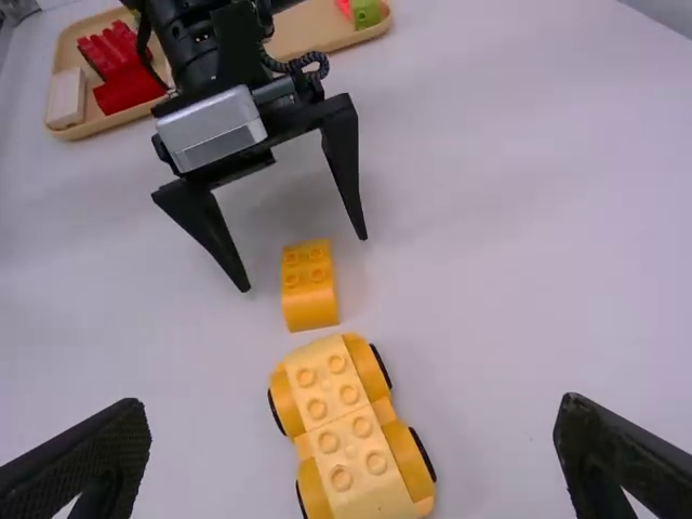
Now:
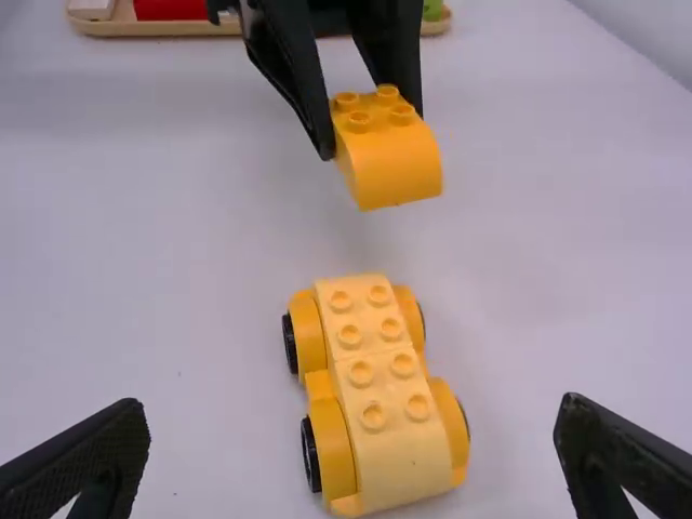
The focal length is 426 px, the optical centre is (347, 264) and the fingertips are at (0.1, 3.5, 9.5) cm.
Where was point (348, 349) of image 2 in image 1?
[316, 420]
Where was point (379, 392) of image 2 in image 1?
[343, 454]
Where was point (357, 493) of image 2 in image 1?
out of view
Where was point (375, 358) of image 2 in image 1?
[339, 423]
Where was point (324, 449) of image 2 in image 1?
[310, 506]
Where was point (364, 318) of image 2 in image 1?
[326, 387]
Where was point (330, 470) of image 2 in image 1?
out of view
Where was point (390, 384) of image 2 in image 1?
[352, 445]
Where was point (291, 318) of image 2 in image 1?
[271, 394]
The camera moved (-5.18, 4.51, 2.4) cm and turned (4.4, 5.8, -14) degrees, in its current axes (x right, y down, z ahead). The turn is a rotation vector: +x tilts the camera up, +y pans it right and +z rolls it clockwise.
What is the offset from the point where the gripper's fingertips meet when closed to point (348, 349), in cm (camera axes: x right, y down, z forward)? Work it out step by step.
In image 1: (316, 420)
Lens distortion: small
Without the rotation = (316, 420) rotated by (-4.4, -5.8, 14) degrees = (228, 443)
Parallax in x = 228 - 348 = -120 px
Pixels from centre = 228 - 347 = -119 px
Depth = (focal length * move right - pixels from centre * move ahead) / parallax = (426 * (-5.18) - (-119) * 2.4) / (-120) = (-2206.68 - (-285.6)) / (-120) = -1921.08 / (-120) = 16.0 cm
Right of the camera = (x - centre x) * depth / focal length = (348 - 347) * 16.0 / 426 = 0.0 cm
Down from the camera = (y - centre y) * depth / focal length = (349 - 264) * 16.0 / 426 = 3.2 cm
Offset = (right, down, depth) - fingertips = (0.0, 3.2, 16.0) - (0.1, 3.5, 9.5) = (-0.1, -0.3, 6.5) cm
Would the fingertips close on that exact spot? no
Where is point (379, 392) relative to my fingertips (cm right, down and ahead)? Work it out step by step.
In image 1: (343, 454)
Lens distortion: small
Without the rotation = (343, 454) rotated by (-4.4, -5.8, 14) degrees = (247, 485)
Parallax in x = 247 - 379 = -132 px
Pixels from centre = 247 - 347 = -100 px
Depth = (focal length * move right - pixels from centre * move ahead) / parallax = (426 * (-5.18) - (-100) * 2.4) / (-132) = (-2206.68 - (-240)) / (-132) = -1966.68 / (-132) = 14.9 cm
Right of the camera = (x - centre x) * depth / focal length = (379 - 347) * 14.9 / 426 = 1.1 cm
Down from the camera = (y - centre y) * depth / focal length = (392 - 264) * 14.9 / 426 = 4.5 cm
Offset = (right, down, depth) - fingertips = (1.1, 4.5, 14.9) - (0.1, 3.5, 9.5) = (1.0, 1.0, 5.4) cm
Would the fingertips close on that exact spot? no
